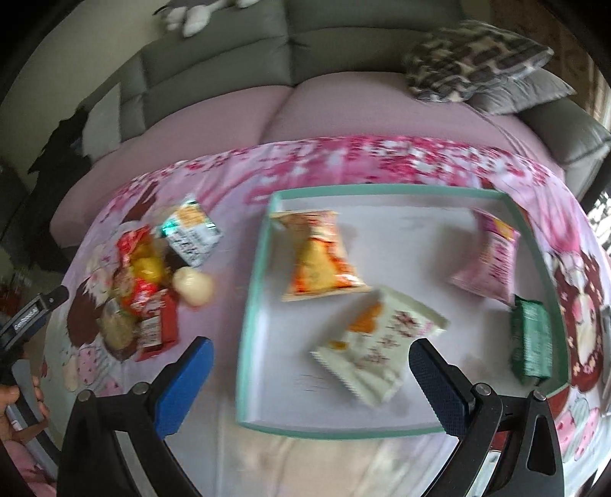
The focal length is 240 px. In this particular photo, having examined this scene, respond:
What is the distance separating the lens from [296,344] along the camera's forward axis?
0.189m

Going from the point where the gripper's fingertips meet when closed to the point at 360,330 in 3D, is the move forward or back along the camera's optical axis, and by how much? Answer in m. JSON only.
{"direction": "forward", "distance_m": 0.037}

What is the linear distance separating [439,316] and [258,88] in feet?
3.062

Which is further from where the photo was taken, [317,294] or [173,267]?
[173,267]

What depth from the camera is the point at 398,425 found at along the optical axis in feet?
0.462

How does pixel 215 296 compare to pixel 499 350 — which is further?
pixel 215 296

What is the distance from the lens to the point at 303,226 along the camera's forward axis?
7.65 inches

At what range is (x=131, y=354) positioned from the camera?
205mm

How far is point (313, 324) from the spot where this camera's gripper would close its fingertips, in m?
0.067

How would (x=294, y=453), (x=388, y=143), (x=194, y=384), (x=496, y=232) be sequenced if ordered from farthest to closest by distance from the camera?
(x=388, y=143) > (x=496, y=232) > (x=294, y=453) > (x=194, y=384)

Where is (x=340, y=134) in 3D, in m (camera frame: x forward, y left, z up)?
(0.360, -0.054, 0.236)

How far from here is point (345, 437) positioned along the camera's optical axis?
12.2cm

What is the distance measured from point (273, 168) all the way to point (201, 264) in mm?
175

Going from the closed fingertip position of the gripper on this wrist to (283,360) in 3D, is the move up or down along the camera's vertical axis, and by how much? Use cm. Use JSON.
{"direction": "down", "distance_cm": 3.8}

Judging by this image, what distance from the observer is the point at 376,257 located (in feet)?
0.711

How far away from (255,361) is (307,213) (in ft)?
0.441

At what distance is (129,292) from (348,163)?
1.049 ft

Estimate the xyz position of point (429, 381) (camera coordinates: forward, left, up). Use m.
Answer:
(0.081, -0.050, -0.047)

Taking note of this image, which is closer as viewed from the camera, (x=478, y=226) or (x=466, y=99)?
(x=478, y=226)

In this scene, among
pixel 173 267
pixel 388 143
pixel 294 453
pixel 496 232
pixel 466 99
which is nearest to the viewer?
pixel 294 453

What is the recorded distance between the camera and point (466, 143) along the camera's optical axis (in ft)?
0.998

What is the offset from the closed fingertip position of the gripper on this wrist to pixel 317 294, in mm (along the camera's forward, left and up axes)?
(51, -5, 18)

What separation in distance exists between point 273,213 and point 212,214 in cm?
11.6

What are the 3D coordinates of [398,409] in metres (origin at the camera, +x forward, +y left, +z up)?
(0.147, -0.067, -0.106)

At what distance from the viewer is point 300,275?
0.177m

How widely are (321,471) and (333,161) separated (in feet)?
1.148

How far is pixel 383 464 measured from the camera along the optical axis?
0.414 feet
